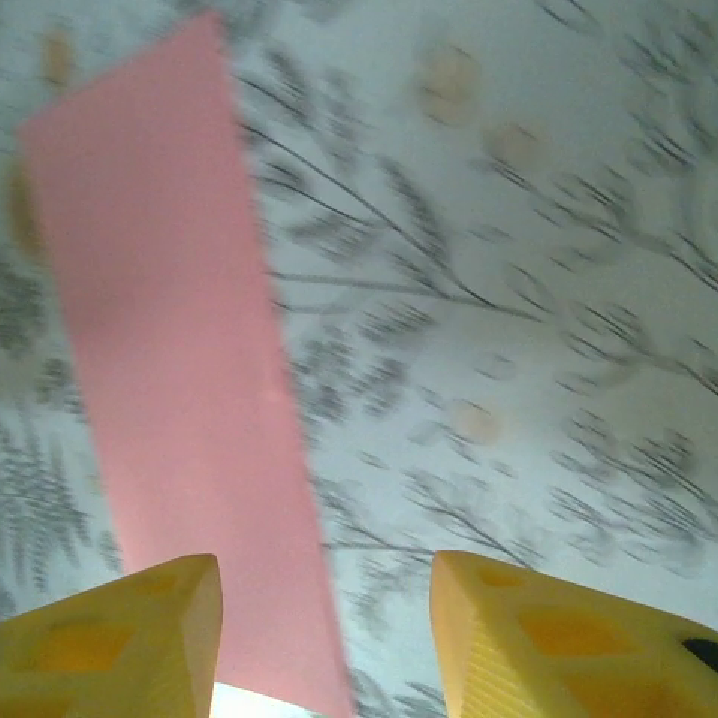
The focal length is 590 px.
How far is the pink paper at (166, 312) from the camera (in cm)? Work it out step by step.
Actual size ≈ 19.8 cm
Opposite edges: (118, 69), (241, 687)
Size in the image = √((241 − 118)² + (687 − 69)²) = 630 px
Distance from the camera = focal length × actual size / size in the image = 590 × 19.8 / 630 = 18.5 cm
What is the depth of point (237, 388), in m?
0.16
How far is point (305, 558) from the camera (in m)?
0.16
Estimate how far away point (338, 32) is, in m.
0.12
